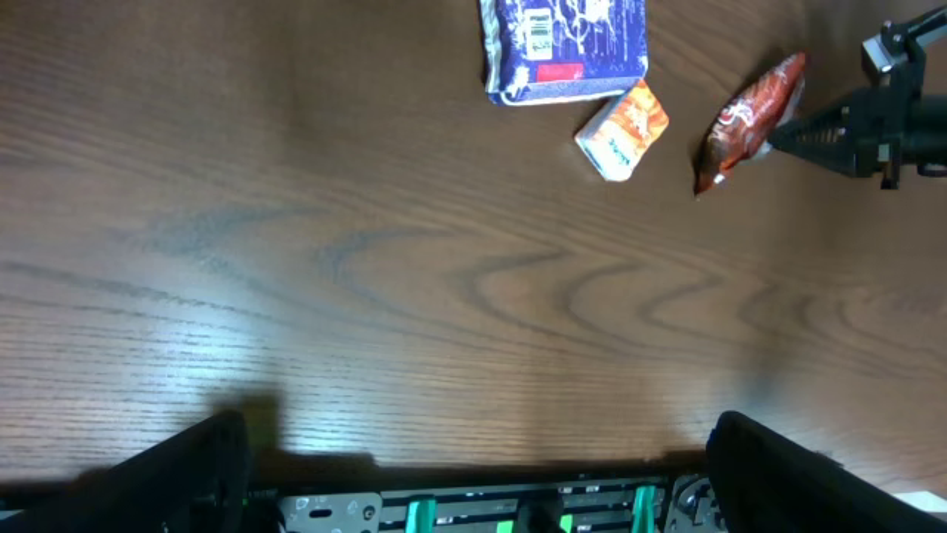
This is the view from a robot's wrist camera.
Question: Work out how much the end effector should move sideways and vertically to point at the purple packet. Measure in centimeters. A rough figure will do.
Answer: Right: 7 centimetres / up: 6 centimetres

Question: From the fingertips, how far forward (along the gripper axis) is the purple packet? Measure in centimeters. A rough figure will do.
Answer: Approx. 31 centimetres

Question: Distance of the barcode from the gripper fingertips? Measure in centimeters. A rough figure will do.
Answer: Approx. 32 centimetres

